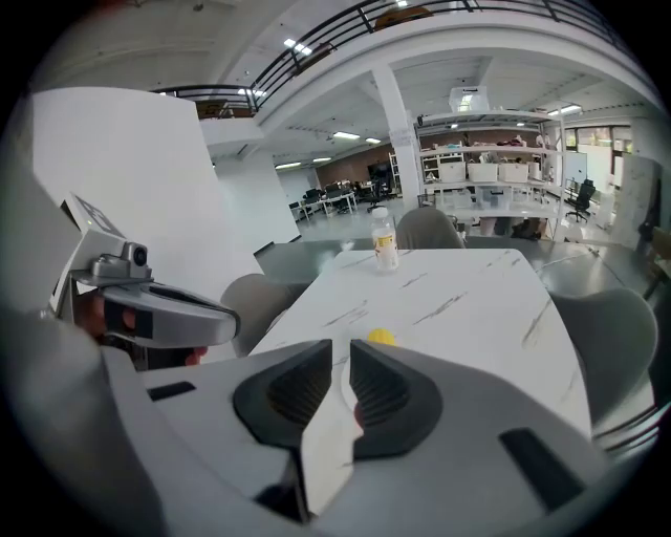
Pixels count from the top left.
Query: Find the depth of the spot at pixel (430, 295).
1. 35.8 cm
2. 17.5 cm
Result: 1
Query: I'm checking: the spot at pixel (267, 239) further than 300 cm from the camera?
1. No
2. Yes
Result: 2
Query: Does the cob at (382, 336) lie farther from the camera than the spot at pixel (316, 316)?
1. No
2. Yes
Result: 1
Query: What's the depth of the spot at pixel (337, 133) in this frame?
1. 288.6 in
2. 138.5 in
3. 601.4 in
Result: 2
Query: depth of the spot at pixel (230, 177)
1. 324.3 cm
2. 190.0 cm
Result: 1
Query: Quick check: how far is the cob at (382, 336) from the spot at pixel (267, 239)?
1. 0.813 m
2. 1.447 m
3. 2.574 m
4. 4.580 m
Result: 4
